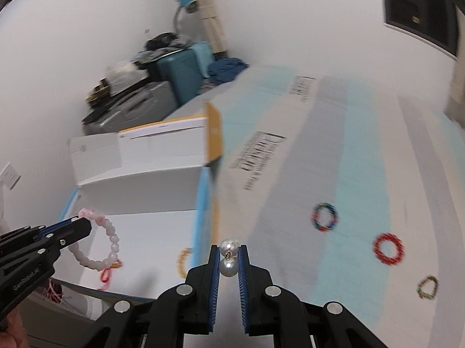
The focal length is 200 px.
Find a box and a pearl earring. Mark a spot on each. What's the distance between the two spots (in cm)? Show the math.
Box: pixel (141, 193), depth ≈ 40.3 cm
Pearl earring: pixel (228, 267), depth ≈ 11.6 cm
Gap in the image plane ≈ 20.3 cm
Depth gap = 40.3 − 11.6 = 28.7 cm
Total distance = √(gap in the image plane² + depth gap²) = √(20.3² + 28.7²) = 35.2 cm
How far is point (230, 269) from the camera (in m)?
0.116
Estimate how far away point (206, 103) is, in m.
0.330
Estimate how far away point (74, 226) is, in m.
0.141
